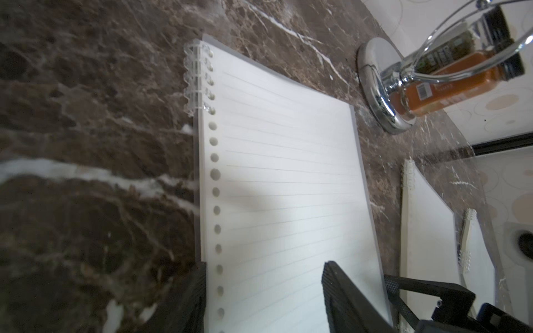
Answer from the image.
fingertip distance (the top page located at [288, 173]): 7.6 cm.
